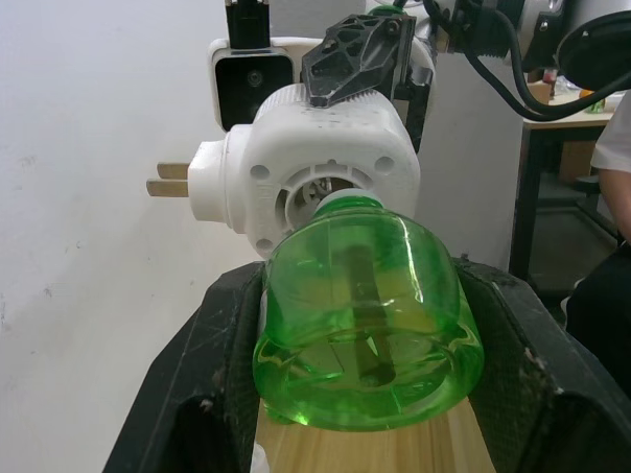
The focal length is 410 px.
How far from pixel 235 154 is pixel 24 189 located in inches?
7.18

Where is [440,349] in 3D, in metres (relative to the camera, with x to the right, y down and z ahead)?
(0.021, 0.019, 0.070)

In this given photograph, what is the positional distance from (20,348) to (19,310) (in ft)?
0.069

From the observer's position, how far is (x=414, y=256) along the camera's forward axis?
0.076 m

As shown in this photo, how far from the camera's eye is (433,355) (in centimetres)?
7.1

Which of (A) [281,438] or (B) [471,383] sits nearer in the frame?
(B) [471,383]

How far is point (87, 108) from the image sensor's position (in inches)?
11.17

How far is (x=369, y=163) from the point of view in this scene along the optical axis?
0.372 ft

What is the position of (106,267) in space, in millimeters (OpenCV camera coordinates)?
(-150, 22, 297)

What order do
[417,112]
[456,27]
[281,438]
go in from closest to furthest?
1. [417,112]
2. [456,27]
3. [281,438]

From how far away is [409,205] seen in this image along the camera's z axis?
0.122 metres

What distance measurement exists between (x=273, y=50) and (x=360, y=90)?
9.6cm

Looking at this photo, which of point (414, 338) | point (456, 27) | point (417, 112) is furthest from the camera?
point (456, 27)

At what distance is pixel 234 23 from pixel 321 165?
12.3 centimetres

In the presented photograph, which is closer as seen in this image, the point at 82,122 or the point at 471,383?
the point at 471,383

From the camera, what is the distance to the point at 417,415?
7.9 centimetres

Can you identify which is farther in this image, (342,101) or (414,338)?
(342,101)

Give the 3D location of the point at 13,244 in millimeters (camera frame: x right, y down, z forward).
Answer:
(-167, 5, 229)

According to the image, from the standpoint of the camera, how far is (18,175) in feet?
0.764

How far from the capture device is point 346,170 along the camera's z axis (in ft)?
0.379

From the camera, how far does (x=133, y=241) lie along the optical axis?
327mm

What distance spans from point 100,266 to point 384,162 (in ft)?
0.816

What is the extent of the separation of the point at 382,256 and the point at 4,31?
0.863 feet
